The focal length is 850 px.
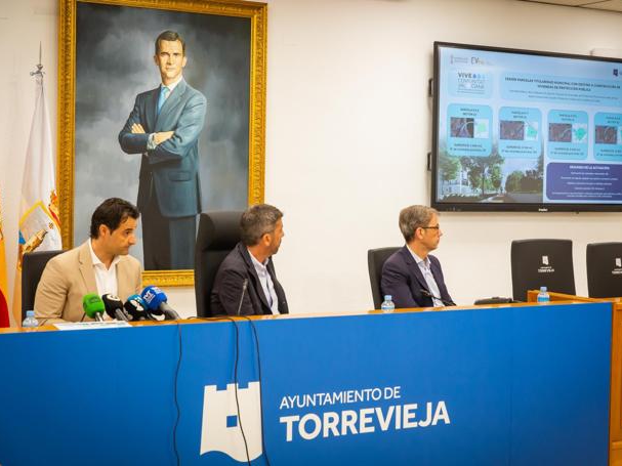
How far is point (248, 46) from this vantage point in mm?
5224

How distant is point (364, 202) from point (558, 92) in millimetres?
1748

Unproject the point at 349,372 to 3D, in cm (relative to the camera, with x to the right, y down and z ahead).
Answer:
(14, 51, 309)

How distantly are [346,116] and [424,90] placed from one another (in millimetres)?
622

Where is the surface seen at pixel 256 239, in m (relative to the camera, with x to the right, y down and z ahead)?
(-0.23, 0.03, 3.67)

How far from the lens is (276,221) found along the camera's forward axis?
369cm

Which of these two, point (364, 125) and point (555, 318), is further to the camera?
point (364, 125)

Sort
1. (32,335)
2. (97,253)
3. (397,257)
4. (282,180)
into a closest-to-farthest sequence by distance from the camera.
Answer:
(32,335) < (97,253) < (397,257) < (282,180)

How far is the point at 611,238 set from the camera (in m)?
6.55

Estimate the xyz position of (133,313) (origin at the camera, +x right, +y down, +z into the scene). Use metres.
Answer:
(-0.61, 0.28, 2.92)

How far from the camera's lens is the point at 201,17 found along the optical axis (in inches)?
200

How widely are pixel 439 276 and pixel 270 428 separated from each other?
1712 millimetres

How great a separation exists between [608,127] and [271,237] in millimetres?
3720

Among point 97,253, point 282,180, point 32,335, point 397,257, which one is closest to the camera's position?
point 32,335

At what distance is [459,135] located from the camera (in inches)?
231

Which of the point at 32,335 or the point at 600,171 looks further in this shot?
the point at 600,171

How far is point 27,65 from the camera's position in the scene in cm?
469

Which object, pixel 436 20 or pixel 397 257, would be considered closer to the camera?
pixel 397 257

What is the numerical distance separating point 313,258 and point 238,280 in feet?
6.60

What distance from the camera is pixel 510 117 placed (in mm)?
6054

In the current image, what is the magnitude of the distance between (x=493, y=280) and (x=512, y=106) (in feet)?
4.13

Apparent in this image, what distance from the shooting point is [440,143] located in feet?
19.1

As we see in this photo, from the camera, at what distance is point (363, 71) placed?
18.5 ft
